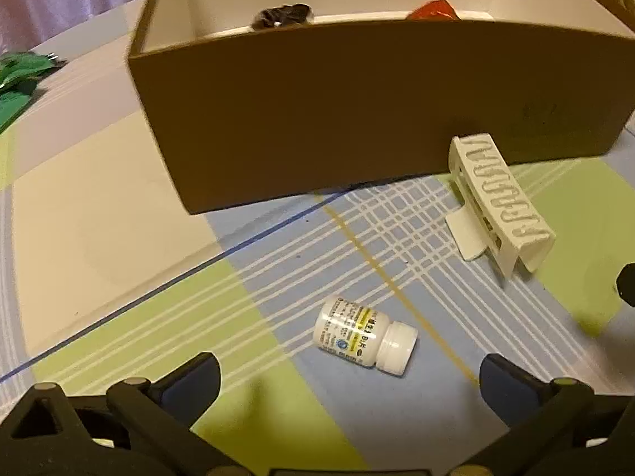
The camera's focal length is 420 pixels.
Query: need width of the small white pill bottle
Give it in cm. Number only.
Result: 2.6
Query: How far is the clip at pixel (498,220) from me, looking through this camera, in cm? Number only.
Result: 20.1
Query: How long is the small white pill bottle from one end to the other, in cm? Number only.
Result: 4.6
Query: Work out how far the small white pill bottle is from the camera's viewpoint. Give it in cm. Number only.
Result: 18.8
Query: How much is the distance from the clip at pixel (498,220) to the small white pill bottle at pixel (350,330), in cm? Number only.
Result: 9.3
